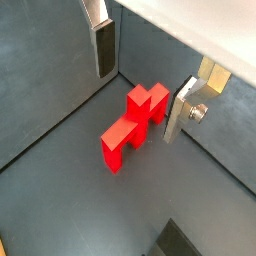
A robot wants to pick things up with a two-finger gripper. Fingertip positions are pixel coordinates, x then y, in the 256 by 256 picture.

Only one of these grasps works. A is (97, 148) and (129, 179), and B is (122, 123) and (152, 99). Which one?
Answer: B

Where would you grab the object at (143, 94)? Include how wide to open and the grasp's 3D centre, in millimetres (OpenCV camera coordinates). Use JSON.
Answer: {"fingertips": [[121, 100], [155, 123]], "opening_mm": 75, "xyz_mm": [23, -24, 291]}

